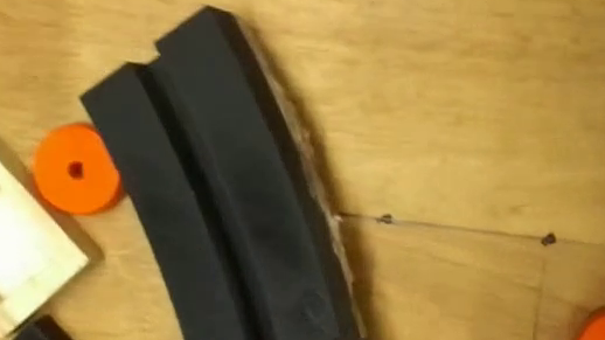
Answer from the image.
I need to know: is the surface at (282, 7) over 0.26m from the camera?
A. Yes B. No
A
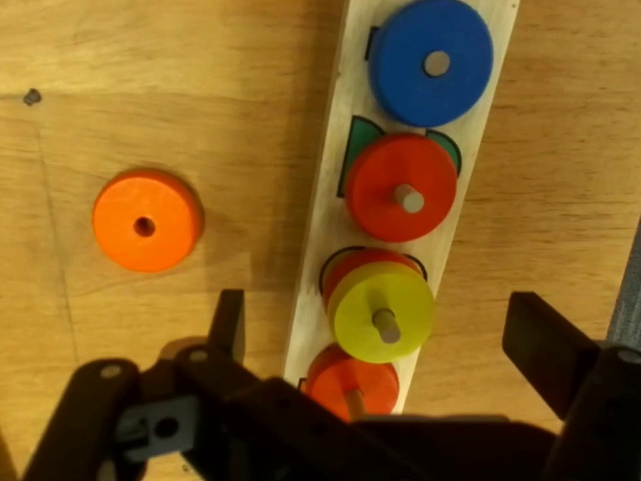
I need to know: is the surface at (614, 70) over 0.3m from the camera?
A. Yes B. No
B
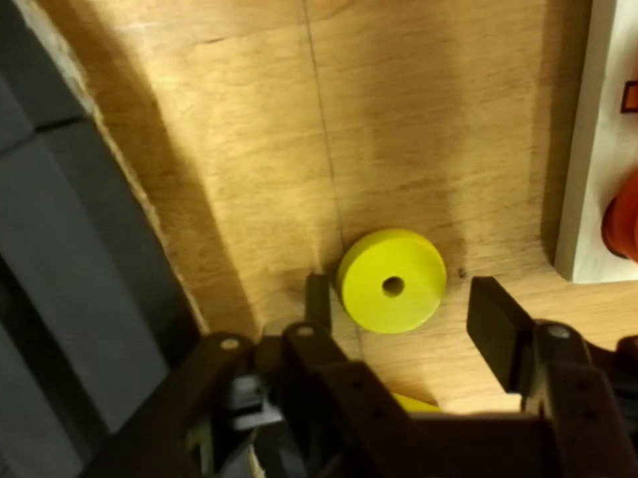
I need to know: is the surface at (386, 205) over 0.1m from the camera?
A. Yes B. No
A
